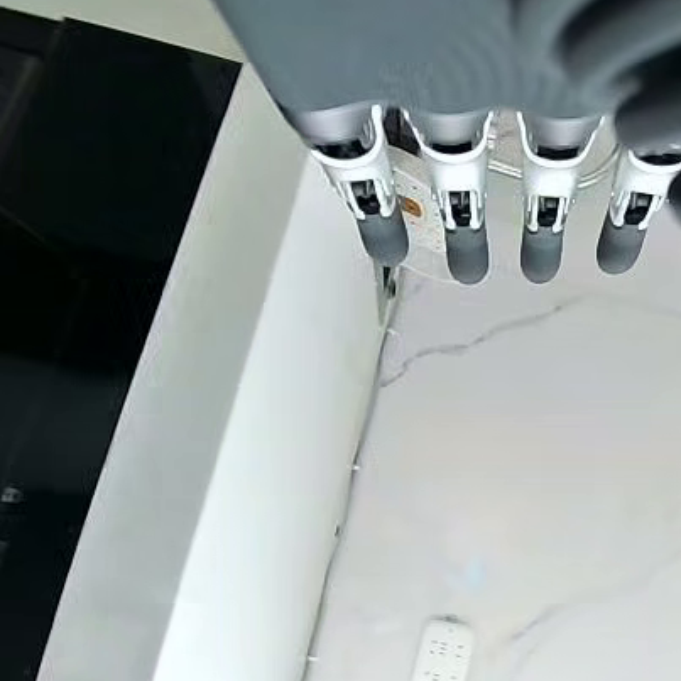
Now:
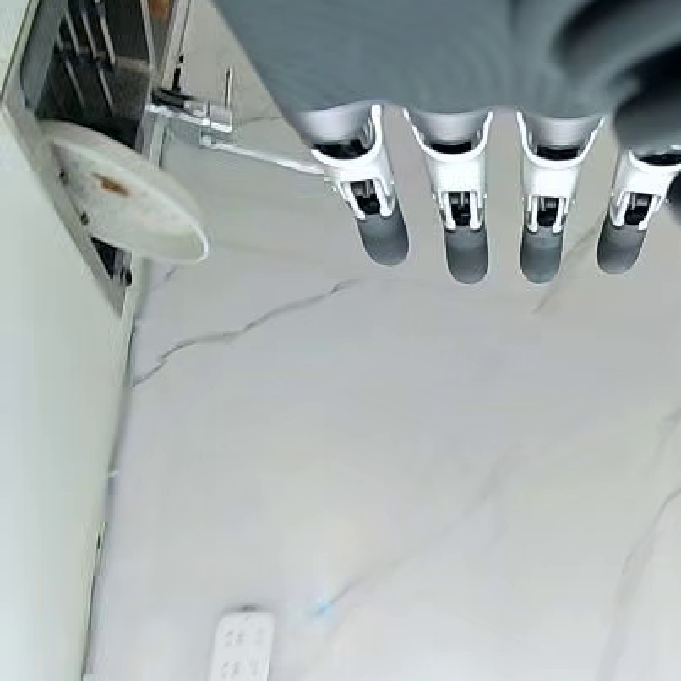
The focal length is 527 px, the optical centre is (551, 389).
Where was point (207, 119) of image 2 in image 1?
hidden
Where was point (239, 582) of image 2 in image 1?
[445, 590]
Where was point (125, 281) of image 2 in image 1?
[391, 292]
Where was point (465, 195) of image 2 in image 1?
on the gripper
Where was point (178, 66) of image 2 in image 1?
hidden
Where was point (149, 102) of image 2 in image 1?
hidden
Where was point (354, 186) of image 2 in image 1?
on the gripper
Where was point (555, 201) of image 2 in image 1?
on the gripper
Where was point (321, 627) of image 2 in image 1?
[514, 654]
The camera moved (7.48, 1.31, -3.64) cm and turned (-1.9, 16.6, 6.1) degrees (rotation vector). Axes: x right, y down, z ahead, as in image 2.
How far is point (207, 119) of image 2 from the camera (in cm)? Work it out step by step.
Match in image 1: hidden, so can't triangulate
Depth ≈ 53.4 cm
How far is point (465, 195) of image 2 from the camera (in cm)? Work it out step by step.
Match in image 1: it moves with the camera, so can't triangulate
Depth ≈ 14.6 cm
